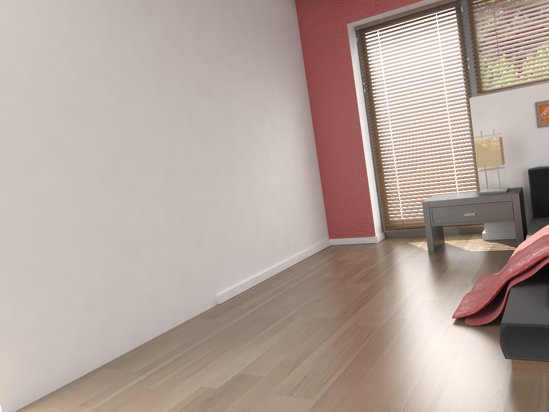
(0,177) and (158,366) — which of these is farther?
(158,366)

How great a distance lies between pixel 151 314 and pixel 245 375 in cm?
93

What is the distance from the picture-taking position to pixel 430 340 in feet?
7.05

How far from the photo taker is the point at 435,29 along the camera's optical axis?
4310 mm

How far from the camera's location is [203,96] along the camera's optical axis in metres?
3.37

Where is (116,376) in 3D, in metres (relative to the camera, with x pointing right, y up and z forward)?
(-0.76, -0.82, 2.30)

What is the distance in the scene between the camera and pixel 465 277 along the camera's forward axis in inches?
120

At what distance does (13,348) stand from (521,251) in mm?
2467

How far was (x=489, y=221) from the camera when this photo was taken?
3588 millimetres

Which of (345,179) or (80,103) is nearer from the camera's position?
(80,103)

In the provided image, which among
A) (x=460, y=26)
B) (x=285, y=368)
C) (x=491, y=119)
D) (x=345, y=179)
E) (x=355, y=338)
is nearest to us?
(x=285, y=368)

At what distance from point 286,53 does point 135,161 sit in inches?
88.7

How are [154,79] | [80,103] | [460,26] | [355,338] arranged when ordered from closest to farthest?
[355,338] → [80,103] → [154,79] → [460,26]

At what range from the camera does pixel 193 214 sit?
125 inches

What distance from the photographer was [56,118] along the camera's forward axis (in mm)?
2363

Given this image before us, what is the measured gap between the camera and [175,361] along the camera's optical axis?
2.36m

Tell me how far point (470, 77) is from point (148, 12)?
9.19 feet

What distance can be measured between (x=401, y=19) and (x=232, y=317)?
10.5 ft

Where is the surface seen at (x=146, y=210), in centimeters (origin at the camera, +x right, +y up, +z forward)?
(-76, -3, 282)

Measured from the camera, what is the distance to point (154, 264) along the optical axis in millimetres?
2831

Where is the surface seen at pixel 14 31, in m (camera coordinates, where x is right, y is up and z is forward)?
(-1.21, 0.81, 2.22)

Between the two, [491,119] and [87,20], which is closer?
[87,20]

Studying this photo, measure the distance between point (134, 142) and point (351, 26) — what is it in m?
2.75
